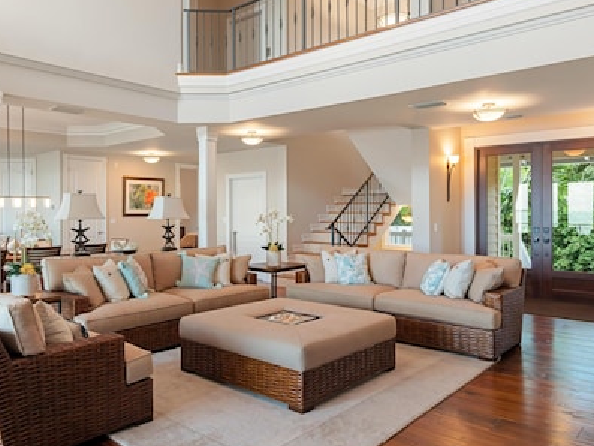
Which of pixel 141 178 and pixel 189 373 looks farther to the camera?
pixel 141 178

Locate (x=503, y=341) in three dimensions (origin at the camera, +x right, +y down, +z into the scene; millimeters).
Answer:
(1808, 1047, 4555)

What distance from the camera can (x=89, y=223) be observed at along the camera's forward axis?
382 inches

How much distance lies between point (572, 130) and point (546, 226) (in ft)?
4.52

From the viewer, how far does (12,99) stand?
4.72 metres

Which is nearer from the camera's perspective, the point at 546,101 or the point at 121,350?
the point at 121,350

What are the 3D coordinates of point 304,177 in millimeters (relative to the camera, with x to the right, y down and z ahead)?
(122, -889, 9497)

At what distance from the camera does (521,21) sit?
13.6ft

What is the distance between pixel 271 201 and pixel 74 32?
5013 mm

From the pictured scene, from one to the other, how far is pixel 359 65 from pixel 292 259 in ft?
11.0

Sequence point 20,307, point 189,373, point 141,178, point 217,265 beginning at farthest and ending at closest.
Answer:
point 141,178 > point 217,265 > point 189,373 > point 20,307

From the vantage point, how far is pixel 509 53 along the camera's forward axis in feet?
14.0

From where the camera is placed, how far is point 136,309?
4.32 meters

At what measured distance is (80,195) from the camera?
5414 mm

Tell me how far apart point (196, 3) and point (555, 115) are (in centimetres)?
612

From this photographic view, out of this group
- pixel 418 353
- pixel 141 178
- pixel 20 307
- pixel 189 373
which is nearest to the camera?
pixel 20 307

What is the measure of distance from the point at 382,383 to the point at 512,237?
4.77m

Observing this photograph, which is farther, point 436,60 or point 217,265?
point 217,265

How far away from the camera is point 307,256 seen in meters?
6.18

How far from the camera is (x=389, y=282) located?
5.68m

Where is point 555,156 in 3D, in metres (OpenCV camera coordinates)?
(3.67, -0.96, 7.33)

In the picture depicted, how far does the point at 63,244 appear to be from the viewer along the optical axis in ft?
31.3

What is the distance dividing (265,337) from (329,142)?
7.16 metres
